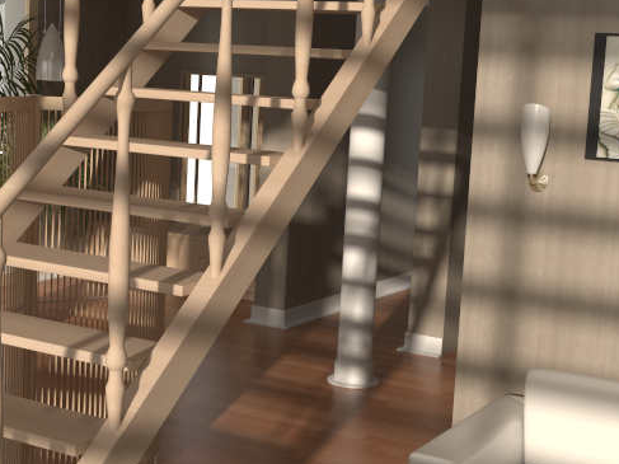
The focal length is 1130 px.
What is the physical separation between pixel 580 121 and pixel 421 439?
1969mm

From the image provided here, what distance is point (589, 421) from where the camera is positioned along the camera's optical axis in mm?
4022

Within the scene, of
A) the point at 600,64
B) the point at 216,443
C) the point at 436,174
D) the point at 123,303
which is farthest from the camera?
the point at 436,174

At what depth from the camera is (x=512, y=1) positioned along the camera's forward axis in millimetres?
4502

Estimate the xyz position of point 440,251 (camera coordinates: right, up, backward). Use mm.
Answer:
(841, -122, -7235)

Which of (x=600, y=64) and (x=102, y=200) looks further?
(x=600, y=64)

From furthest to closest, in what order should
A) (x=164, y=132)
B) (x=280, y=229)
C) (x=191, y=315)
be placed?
(x=164, y=132)
(x=280, y=229)
(x=191, y=315)

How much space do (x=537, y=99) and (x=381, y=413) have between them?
2.20 meters

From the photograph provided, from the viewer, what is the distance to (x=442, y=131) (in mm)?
7145

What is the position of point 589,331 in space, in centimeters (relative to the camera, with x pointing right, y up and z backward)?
(111, -39, -448)

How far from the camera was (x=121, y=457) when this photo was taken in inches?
112

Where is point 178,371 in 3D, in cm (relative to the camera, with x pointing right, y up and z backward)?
(-35, -37, -301)

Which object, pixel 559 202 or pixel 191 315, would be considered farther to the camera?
pixel 559 202

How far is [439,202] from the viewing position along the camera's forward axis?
7.20 meters

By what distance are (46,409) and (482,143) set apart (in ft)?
7.48

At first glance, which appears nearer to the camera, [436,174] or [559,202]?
[559,202]

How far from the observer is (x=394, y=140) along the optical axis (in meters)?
9.09

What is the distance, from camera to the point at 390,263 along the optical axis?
931 cm

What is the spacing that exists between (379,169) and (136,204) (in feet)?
10.0

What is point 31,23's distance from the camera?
8.67 meters

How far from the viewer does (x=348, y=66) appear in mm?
3728

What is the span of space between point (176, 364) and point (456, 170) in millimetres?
4422

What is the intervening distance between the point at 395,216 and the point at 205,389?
342 cm
